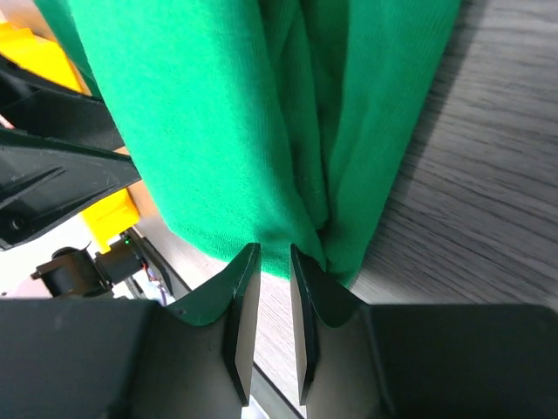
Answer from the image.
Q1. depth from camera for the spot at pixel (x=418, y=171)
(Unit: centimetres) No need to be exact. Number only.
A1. 9

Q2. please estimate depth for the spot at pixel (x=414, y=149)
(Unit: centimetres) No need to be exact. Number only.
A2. 8

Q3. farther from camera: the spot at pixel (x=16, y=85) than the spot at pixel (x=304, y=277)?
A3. Yes

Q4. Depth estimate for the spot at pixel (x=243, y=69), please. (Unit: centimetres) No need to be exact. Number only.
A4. 9

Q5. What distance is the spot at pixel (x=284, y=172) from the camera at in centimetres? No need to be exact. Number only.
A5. 11

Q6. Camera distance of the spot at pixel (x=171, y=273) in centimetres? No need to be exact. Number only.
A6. 48

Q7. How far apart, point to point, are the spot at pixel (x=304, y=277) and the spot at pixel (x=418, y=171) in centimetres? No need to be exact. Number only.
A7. 4

